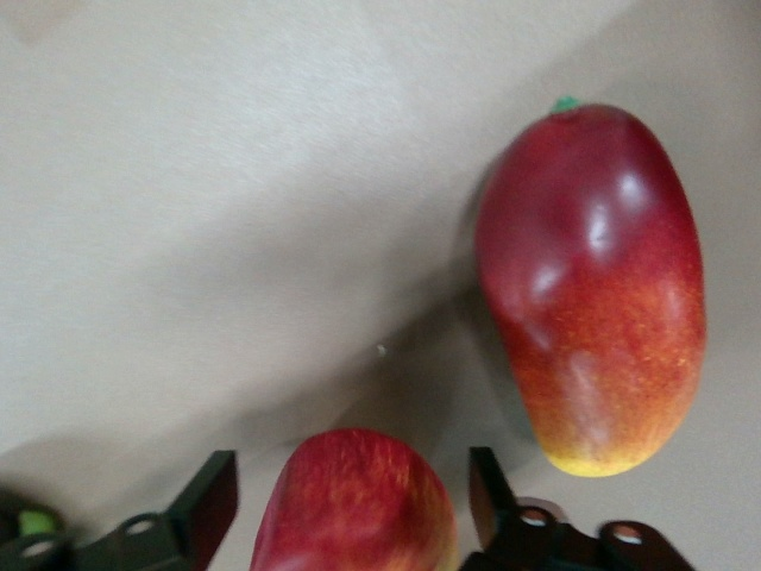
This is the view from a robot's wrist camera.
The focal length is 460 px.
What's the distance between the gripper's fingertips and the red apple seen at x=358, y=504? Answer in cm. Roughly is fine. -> The fingertips are 4 cm from the red apple seen at x=358, y=504.
